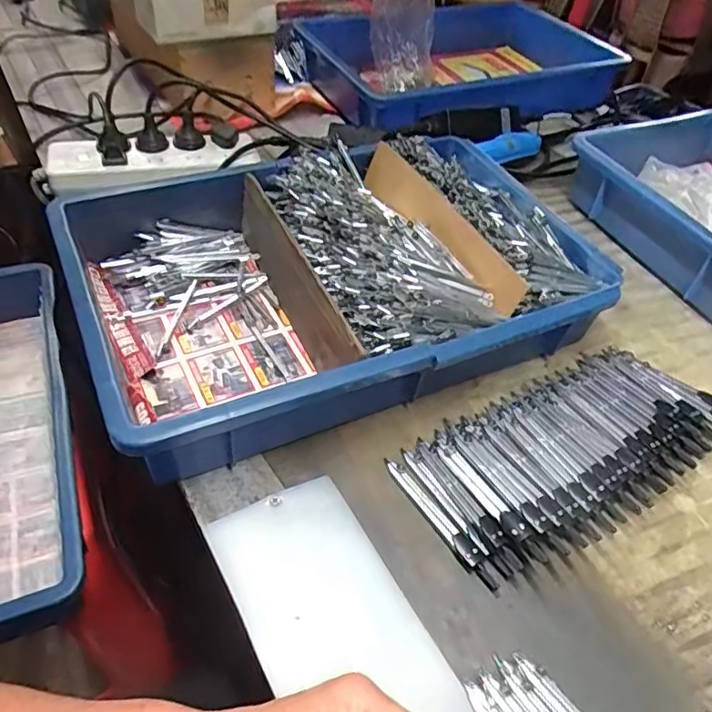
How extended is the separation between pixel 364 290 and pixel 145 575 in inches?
18.78

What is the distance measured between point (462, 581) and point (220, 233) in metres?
0.377

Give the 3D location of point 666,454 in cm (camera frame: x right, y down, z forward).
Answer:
(22.9, 7.3, 42.7)

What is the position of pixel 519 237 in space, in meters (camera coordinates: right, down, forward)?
(0.143, -0.104, 0.506)

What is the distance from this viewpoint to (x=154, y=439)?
339 millimetres

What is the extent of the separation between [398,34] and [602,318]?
1.589 feet

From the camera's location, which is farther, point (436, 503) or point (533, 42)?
point (533, 42)

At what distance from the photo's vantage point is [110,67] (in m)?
0.704

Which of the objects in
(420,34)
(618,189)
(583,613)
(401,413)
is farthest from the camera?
(420,34)

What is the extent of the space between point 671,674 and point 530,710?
101mm

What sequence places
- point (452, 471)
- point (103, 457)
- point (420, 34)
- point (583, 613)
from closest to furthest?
point (583, 613) → point (452, 471) → point (103, 457) → point (420, 34)

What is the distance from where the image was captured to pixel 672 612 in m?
0.377

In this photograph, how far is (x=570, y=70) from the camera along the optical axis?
754mm

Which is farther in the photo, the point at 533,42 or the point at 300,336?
the point at 533,42

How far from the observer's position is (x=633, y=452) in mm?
425

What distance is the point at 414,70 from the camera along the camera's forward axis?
788mm

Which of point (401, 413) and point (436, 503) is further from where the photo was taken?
point (401, 413)

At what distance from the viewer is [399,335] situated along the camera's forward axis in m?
0.431

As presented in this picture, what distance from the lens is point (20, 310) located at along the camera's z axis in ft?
2.191

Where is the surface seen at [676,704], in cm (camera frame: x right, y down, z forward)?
(18.9, 20.6, 34.1)

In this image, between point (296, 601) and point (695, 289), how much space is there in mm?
470

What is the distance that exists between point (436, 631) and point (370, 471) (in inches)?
4.66

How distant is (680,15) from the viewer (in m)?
1.553
